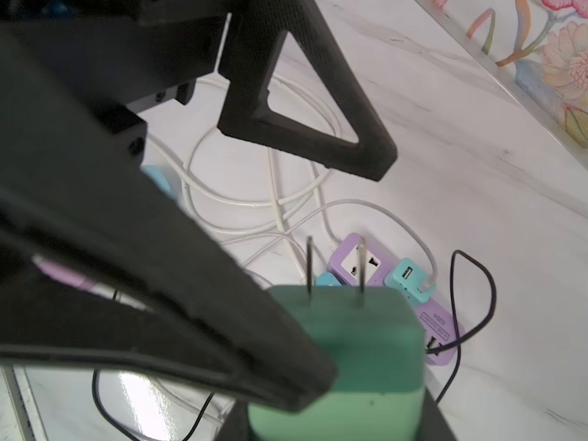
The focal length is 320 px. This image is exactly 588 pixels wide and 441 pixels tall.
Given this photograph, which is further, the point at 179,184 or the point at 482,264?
the point at 179,184

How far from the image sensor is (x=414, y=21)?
519 millimetres

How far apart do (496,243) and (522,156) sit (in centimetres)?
13.7

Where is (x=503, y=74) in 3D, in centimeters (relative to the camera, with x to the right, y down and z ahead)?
(34.2, -22.1, 49.3)

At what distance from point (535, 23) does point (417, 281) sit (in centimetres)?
40.4

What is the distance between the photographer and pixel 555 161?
42.2 cm

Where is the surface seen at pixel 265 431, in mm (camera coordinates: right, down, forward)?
(-6, 47, 75)

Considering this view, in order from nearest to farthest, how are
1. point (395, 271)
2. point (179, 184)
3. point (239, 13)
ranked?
point (239, 13) → point (395, 271) → point (179, 184)

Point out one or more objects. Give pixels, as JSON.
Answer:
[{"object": "plug", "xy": [342, 386]}]

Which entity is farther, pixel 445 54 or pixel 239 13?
pixel 445 54

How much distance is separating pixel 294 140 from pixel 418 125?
365 mm

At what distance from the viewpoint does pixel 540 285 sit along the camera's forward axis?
36.2cm

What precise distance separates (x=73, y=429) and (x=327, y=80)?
39.9cm

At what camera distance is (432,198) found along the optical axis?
0.406m

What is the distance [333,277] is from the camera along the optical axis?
362 millimetres

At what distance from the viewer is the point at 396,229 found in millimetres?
392

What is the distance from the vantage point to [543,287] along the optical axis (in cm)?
36.0

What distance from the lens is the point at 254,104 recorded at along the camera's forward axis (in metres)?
0.138
